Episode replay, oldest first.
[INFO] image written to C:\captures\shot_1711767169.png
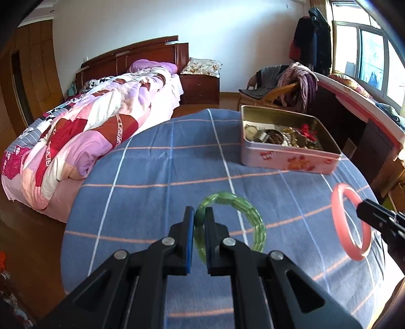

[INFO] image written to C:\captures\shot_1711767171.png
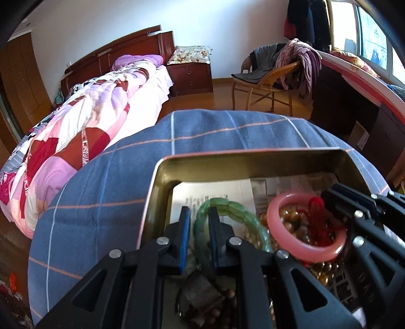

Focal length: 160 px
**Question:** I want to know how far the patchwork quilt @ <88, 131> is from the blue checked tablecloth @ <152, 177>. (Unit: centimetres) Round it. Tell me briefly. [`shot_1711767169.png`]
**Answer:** The distance is about 44 centimetres.

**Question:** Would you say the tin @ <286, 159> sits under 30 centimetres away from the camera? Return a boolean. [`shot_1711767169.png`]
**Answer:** True

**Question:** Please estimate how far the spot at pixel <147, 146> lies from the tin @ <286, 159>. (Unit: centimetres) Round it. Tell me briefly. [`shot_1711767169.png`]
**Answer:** Straight line: 25 centimetres.

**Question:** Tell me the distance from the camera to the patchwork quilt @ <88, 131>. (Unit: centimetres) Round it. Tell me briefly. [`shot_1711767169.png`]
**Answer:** Estimated at 47 centimetres.

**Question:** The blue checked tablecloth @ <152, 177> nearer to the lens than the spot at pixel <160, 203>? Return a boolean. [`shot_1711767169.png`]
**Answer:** False

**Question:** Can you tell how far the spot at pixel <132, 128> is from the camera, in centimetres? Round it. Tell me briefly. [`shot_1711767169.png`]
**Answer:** The spot at pixel <132, 128> sits about 62 centimetres away.

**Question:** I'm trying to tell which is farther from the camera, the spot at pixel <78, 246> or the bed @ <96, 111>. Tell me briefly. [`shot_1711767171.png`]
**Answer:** My answer is the bed @ <96, 111>.

